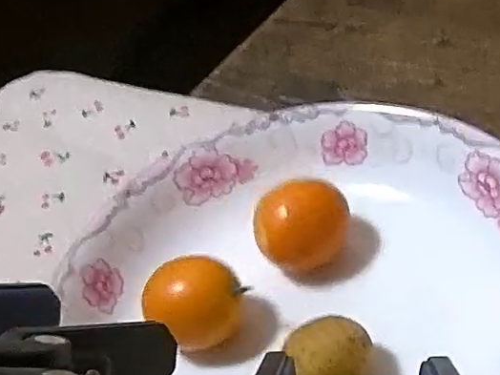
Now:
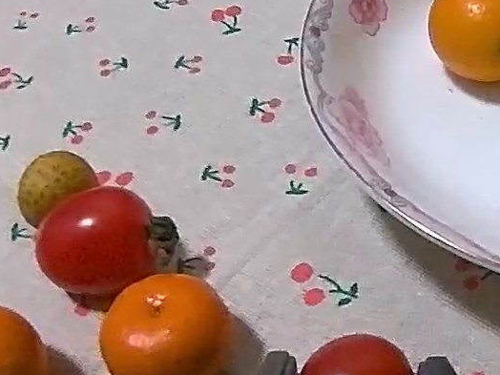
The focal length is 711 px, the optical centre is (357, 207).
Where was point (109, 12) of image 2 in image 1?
out of view
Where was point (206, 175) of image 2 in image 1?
out of view
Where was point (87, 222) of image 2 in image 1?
out of view
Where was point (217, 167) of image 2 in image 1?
out of view
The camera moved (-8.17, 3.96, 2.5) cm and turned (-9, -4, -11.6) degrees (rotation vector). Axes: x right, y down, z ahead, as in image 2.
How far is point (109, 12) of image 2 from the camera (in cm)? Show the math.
In image 1: out of view, so can't triangulate
Depth by eye: about 28.1 cm
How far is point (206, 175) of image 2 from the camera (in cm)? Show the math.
In image 1: out of view, so can't triangulate
Depth by eye: about 22.3 cm
